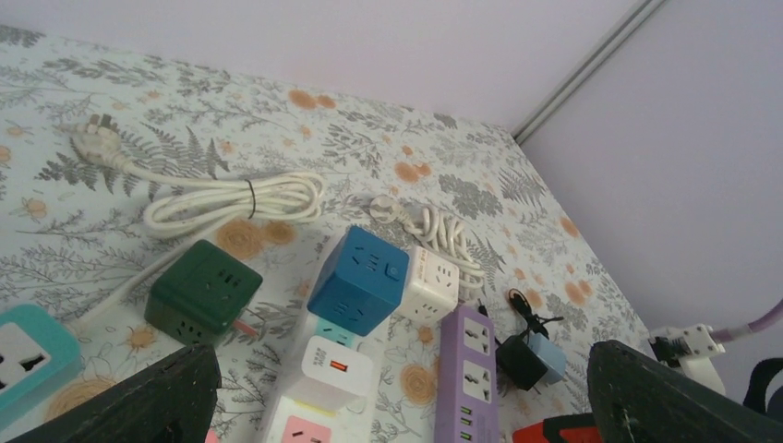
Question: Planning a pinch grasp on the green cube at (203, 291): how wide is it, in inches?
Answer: It measures about 2.3 in.

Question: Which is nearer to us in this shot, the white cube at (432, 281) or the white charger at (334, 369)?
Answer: The white charger, by the look of it.

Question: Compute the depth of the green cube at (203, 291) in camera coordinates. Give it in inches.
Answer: It's about 10.8 in away.

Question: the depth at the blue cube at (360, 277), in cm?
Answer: Looks like 30.9 cm.

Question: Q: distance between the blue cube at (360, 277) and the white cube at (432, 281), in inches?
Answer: Around 4.2 in.

